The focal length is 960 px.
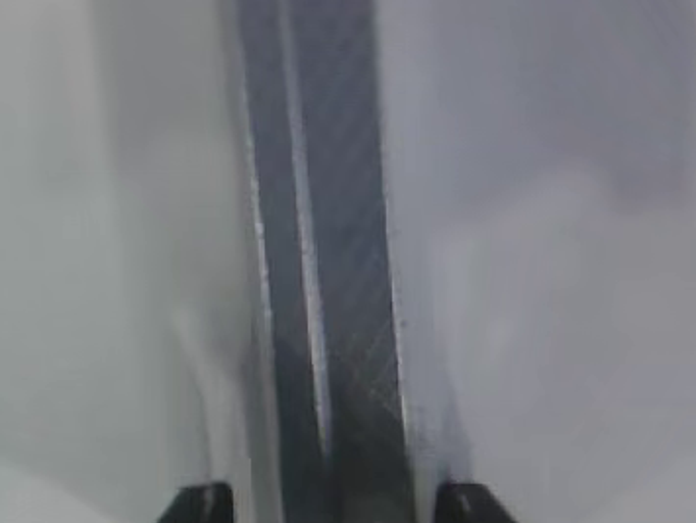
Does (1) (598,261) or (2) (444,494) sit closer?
(2) (444,494)

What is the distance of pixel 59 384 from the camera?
0.129 meters

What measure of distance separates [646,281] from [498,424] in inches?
1.16

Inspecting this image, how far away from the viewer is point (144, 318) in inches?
5.01

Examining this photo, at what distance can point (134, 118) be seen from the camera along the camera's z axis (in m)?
0.124

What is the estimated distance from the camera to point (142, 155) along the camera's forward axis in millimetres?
125

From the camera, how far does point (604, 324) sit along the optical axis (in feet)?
0.465

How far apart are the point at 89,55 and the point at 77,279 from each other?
0.095 feet

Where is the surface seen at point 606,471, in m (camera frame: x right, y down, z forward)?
(0.039, 0.032, 0.146)

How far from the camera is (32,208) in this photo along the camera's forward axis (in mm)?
124

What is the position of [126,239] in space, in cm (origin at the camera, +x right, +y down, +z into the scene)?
(-2.9, -0.3, 12.6)

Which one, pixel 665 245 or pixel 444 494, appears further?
pixel 665 245

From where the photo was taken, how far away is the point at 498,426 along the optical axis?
0.140 m

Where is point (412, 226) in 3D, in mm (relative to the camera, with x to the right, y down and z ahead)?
(9, -5, 128)

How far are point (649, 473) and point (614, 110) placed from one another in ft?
0.180

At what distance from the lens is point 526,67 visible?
13.1cm

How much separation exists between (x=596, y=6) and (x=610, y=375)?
0.172 feet

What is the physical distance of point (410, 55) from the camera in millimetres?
125

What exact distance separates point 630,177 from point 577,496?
0.158 feet

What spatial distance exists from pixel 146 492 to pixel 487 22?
79mm
